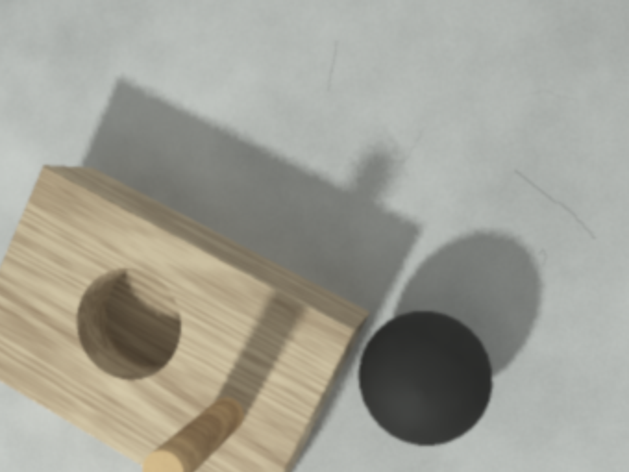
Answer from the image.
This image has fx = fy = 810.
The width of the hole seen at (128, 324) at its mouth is 0.035 m.
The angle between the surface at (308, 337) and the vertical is 90 degrees.
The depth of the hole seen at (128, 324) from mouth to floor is 0.021 m.
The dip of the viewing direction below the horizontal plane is 78 degrees.
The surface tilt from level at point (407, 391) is 10 degrees.
